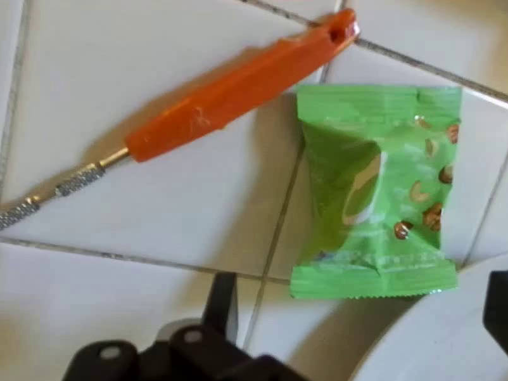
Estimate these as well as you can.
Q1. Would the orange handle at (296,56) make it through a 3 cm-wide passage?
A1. yes

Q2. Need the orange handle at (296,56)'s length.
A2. 10.1 cm

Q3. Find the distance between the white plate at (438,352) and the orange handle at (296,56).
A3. 17.1 cm

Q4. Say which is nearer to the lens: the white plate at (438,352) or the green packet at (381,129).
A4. the green packet

